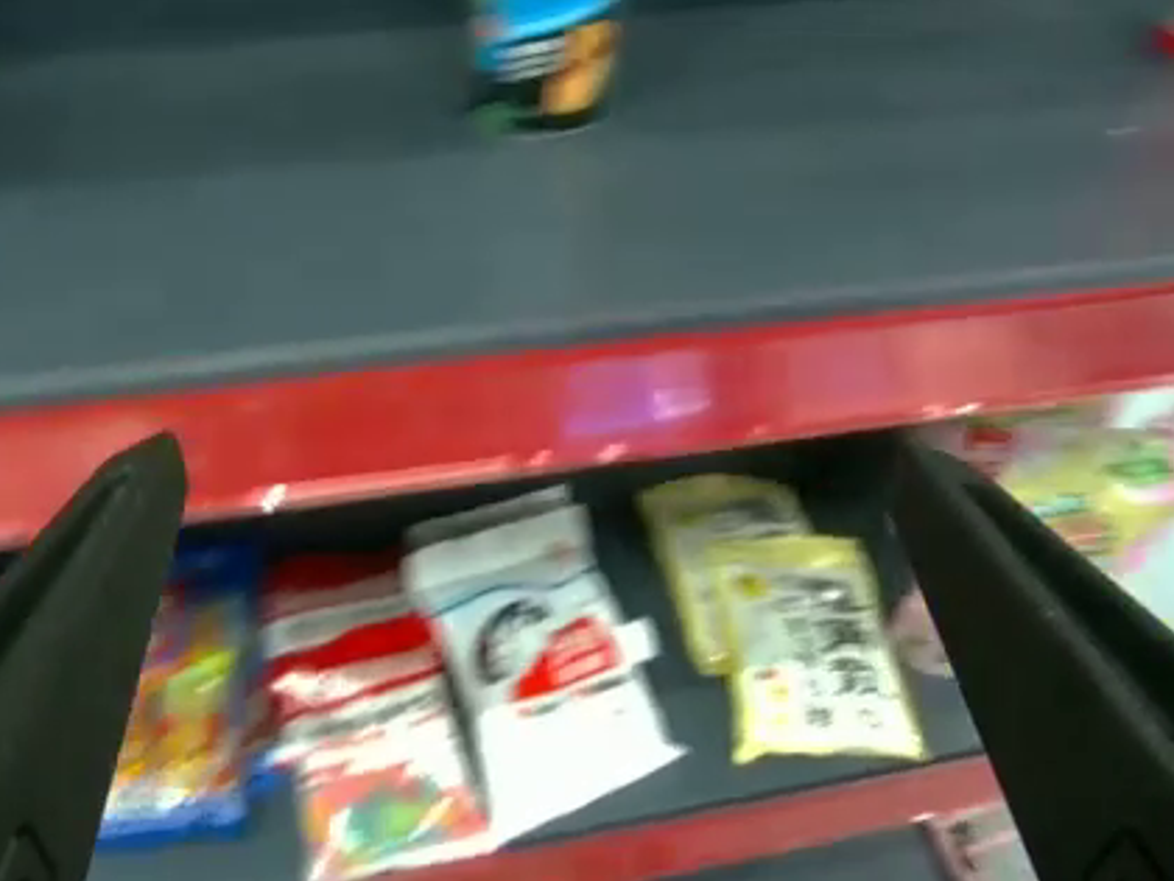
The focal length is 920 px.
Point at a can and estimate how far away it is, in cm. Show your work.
Pixel: (546, 32)
Opposite edges: (476, 61), (613, 61)
Apparent span = 613 − 476 = 137 px
True span ≈ 5.9 cm
Depth = focal length × true span ÷ apparent span = 920 × 5.9 ÷ 137 = 39.6 cm
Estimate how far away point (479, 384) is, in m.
0.30
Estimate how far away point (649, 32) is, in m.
0.50
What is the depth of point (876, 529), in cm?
78.2
